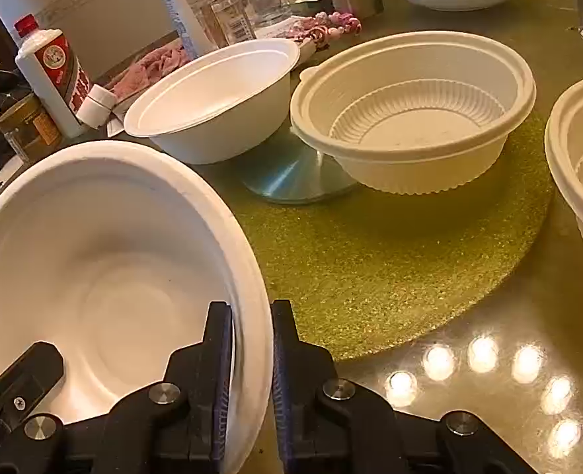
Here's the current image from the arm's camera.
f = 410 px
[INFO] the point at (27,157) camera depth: 0.470 m
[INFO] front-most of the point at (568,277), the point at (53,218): the point at (53,218)
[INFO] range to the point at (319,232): 0.240 m
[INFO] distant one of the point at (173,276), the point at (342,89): the point at (342,89)
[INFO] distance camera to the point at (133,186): 0.138 m
